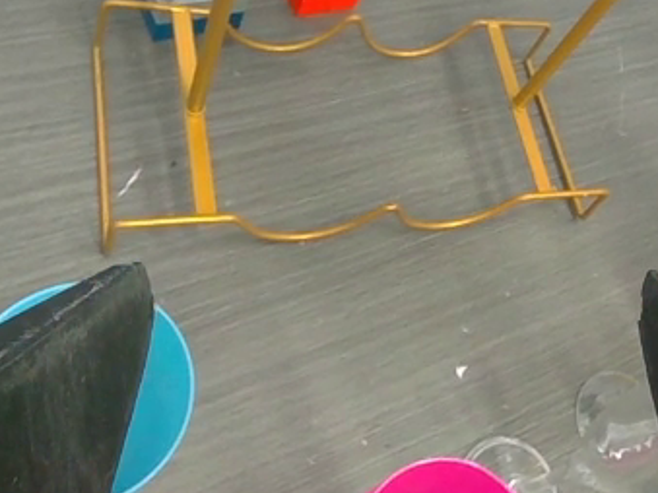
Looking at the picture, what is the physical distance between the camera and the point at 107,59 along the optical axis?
565 mm

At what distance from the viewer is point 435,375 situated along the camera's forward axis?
1.772ft

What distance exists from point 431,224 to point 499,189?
7.0 cm

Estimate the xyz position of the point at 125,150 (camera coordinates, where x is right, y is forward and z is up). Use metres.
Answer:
(-0.128, 0.542, 0.062)

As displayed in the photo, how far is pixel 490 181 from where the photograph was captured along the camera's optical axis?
61.5 cm

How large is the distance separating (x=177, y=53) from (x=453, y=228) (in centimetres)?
22.1

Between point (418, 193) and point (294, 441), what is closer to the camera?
point (294, 441)

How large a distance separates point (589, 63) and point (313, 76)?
0.254 m

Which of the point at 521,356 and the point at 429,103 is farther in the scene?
the point at 429,103

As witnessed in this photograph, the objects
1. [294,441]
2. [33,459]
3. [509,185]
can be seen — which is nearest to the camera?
[33,459]

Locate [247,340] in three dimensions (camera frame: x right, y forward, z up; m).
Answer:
(-0.047, 0.516, -0.056)

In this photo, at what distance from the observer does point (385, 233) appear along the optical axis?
0.571 meters

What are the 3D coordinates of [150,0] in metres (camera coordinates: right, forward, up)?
(-0.118, 0.561, 0.164)

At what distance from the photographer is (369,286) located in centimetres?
55.3

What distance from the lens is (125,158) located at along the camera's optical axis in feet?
1.774

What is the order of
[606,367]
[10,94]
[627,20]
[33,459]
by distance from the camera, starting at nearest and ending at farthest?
[33,459] → [10,94] → [606,367] → [627,20]

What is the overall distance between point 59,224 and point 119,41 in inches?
5.52

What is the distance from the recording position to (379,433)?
0.515m

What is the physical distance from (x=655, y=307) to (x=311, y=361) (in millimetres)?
393

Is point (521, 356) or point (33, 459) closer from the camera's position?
point (33, 459)

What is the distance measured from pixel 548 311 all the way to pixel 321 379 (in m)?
0.175

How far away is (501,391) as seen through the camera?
1.801 feet

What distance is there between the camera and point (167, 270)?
0.520 meters
